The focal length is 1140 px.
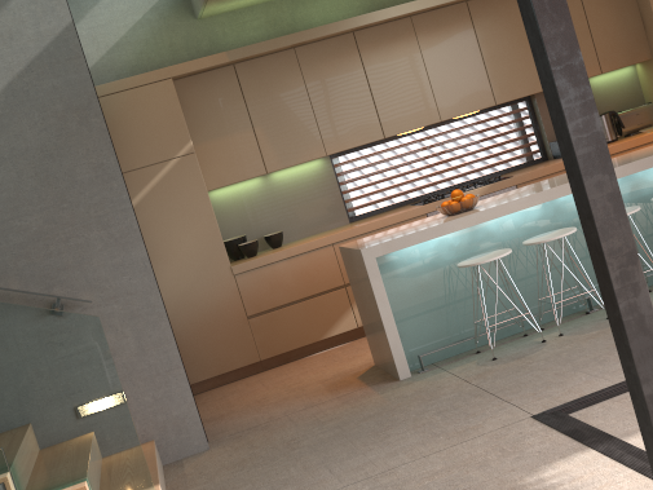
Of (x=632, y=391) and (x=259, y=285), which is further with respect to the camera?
(x=259, y=285)

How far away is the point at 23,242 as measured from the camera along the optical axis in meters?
7.08

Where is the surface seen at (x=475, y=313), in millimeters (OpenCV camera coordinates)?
(1014, 468, 7748)

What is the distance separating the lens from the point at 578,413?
5.60 m

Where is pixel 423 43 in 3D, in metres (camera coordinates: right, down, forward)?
(0.84, -1.74, 9.78)

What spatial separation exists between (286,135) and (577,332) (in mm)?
3400

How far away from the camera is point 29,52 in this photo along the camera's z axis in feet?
23.1

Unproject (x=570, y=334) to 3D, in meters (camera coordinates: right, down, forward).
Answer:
(1.57, 0.58, 7.26)

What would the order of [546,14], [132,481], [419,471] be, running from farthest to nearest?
[132,481], [419,471], [546,14]

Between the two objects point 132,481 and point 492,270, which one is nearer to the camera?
point 132,481

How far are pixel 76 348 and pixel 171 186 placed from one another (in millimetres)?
3531

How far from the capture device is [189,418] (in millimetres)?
7278

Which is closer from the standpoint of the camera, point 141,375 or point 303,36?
point 141,375

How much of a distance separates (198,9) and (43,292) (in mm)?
3313

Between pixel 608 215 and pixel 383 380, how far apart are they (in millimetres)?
4085

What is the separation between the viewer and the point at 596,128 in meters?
3.73

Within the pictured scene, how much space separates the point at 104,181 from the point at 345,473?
2510 mm

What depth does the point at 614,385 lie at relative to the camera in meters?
5.78

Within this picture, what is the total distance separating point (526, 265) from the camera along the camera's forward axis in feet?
25.6

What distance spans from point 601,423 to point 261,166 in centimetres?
487

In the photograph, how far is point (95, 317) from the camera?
5858mm

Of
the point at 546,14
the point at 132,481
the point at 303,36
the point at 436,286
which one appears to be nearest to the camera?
the point at 546,14

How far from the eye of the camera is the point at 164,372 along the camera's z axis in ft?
23.8
